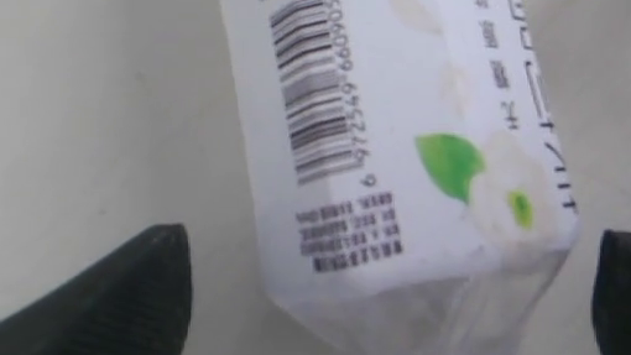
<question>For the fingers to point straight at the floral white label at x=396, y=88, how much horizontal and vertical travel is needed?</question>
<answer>0.0 in to the left, 1.5 in up</answer>
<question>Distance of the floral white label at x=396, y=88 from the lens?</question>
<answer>4.0 in</answer>
